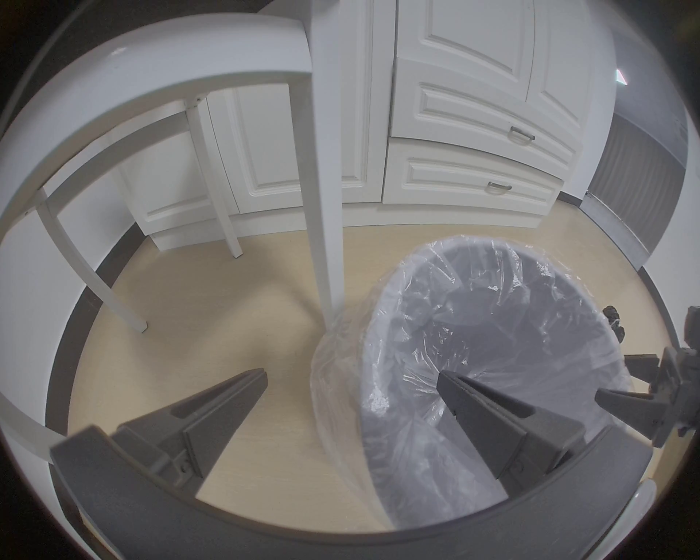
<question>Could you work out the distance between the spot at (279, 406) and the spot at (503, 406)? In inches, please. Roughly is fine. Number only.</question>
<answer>12</answer>
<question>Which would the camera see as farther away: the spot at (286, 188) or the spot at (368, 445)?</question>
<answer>spot at (286, 188)</answer>
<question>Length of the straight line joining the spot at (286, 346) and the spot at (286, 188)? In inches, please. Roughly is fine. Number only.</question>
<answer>15</answer>
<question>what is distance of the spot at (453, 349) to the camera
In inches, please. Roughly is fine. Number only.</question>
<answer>7</answer>
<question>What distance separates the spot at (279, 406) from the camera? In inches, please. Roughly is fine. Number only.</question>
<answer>10</answer>
